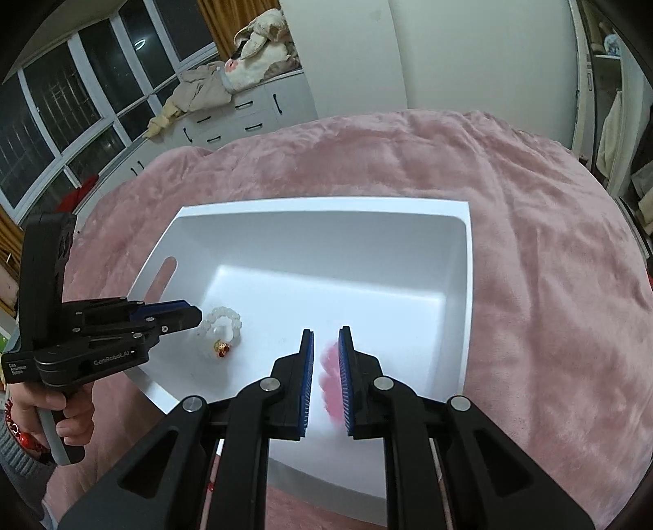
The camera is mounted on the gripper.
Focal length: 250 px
Depth estimate for the spot at x=458, y=96, please. 73 cm
The spot at x=195, y=460 or the spot at x=205, y=332: which one is farther away from the camera? the spot at x=205, y=332
What's the range from the camera to the spot at x=294, y=253? 23 cm
Could you tell me how far apart the spot at x=412, y=360 and the spot at x=294, y=253 really are? 14 cm
Is the spot at x=336, y=94 in front of the spot at x=366, y=182, as seen from the camera? (Y/N) N
